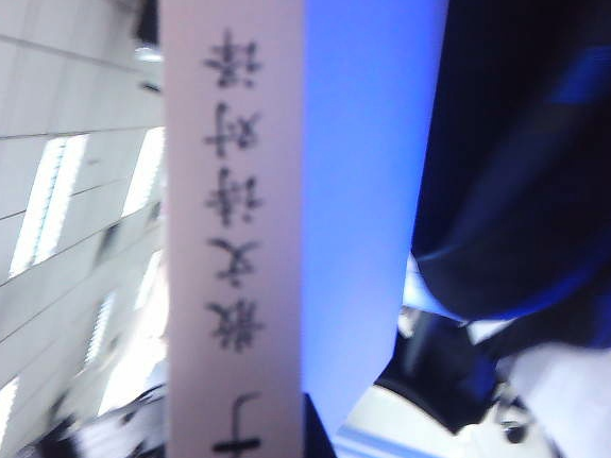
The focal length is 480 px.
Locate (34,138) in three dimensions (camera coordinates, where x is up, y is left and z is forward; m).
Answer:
(0.621, 1.861, 3.311)

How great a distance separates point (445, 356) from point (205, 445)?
1.253 metres

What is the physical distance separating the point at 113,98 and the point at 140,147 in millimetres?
894

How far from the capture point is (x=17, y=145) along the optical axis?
3167mm

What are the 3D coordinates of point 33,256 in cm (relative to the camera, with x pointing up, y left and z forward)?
(-21.7, 214.9, 383.1)

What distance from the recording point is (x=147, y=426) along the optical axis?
17.97 inches

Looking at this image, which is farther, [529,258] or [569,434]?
[569,434]

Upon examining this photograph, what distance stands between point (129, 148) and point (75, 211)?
865 mm

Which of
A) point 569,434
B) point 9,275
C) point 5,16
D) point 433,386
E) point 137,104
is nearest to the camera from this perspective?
point 569,434

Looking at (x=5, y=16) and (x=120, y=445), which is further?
(x=5, y=16)

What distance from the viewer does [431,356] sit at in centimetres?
121.9

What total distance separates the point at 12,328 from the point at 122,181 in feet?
5.502

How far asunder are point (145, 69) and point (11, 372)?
2.869m

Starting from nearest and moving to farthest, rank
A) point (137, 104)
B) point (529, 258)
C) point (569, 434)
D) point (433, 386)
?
point (529, 258) → point (569, 434) → point (433, 386) → point (137, 104)

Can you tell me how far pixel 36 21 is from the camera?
2.893 metres

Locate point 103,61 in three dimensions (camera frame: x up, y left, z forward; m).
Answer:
(1.306, 1.570, 3.737)

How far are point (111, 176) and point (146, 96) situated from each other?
0.848 m

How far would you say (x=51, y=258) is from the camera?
4.120 m

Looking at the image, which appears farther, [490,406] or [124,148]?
[124,148]

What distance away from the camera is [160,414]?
18.31 inches

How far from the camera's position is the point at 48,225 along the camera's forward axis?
3878 mm

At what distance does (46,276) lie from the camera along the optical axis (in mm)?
4135

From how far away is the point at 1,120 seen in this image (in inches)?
116.07
